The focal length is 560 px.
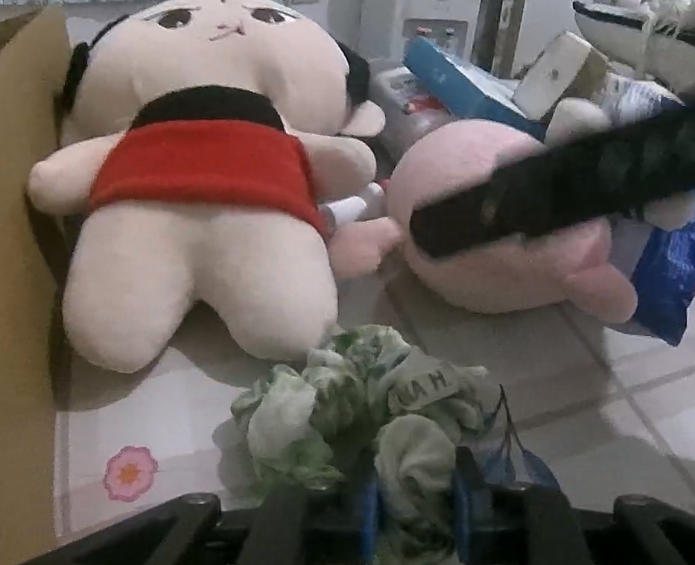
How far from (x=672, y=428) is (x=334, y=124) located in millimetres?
215

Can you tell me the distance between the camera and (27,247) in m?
0.202

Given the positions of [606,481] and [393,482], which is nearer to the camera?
[393,482]

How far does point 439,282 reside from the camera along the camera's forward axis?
233 millimetres

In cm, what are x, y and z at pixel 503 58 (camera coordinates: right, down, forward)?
(48.5, -73.3, 162.8)

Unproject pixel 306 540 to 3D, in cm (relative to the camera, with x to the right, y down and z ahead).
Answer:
(-0.8, 4.2, 8.3)

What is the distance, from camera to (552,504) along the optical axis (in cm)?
8.6

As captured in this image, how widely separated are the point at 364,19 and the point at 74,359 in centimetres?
157.5

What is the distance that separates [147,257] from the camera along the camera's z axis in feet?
0.639

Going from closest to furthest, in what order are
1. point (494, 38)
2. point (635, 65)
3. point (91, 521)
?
point (91, 521), point (635, 65), point (494, 38)

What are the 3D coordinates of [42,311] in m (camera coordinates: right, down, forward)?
(-0.129, 0.009, 0.206)

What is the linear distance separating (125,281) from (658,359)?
9.17 inches

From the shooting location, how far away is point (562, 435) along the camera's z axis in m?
0.195

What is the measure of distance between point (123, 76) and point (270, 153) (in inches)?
3.47

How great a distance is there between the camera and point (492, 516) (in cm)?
9.0

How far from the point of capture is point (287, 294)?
20.2cm

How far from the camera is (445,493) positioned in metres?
0.114

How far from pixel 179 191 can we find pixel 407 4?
1.391 m

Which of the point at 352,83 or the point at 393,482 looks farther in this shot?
the point at 352,83

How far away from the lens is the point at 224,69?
230 mm

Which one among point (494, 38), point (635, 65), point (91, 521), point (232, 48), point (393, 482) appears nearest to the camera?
point (393, 482)

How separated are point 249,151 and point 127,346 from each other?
8.7 cm

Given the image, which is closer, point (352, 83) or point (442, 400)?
point (442, 400)
